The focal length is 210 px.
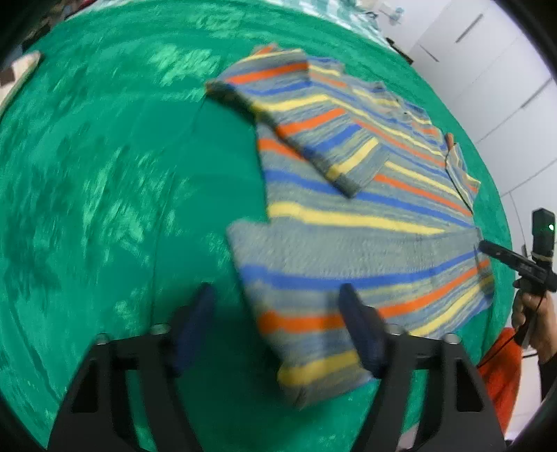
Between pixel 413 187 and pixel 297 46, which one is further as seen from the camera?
pixel 297 46

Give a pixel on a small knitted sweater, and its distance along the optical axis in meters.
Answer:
[348, 216], 0.162 meters

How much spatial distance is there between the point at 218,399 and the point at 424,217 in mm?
251

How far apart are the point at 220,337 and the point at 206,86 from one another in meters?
0.195

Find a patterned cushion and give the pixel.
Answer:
[17,72]

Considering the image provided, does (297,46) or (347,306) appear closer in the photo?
(347,306)

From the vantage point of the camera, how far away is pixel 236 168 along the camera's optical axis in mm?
144

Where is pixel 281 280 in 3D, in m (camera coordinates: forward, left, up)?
(0.116, -0.002, -0.028)

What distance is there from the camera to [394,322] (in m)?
0.133

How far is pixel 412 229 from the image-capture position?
0.183 m

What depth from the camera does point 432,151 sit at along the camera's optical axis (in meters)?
0.274

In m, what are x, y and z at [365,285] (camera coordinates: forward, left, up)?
(0.141, -0.063, -0.040)

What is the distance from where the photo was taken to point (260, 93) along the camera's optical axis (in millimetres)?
163

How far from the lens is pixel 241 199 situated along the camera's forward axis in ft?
0.449

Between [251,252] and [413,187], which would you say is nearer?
[251,252]

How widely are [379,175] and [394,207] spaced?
35 millimetres

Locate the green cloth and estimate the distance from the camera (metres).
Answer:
(104, 208), 0.102 metres

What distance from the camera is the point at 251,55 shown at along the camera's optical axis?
8.08 inches

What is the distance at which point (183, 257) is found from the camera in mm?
112

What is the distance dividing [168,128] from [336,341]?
0.187 m
